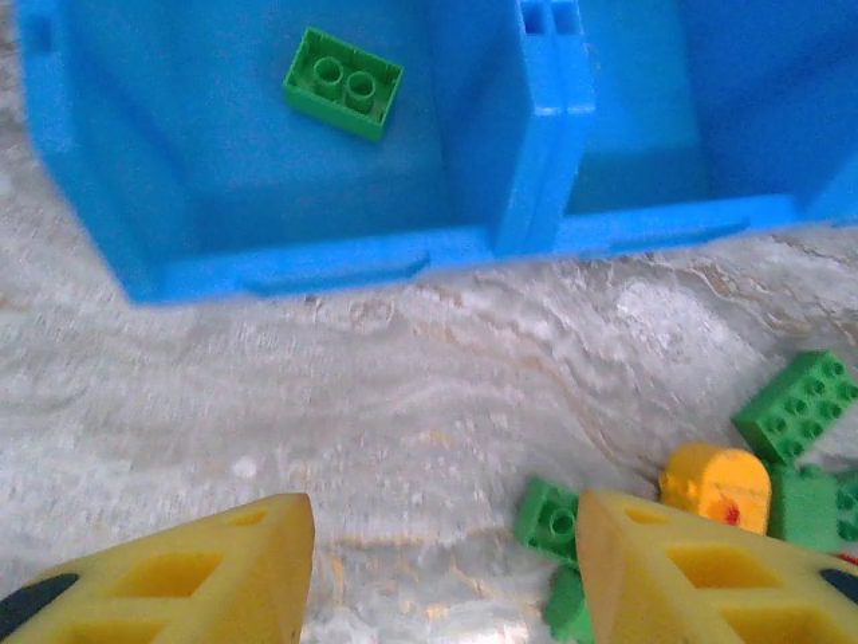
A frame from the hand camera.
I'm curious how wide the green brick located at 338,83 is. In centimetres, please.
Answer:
roughly 4.9 centimetres
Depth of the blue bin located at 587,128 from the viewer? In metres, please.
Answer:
roughly 0.172 metres
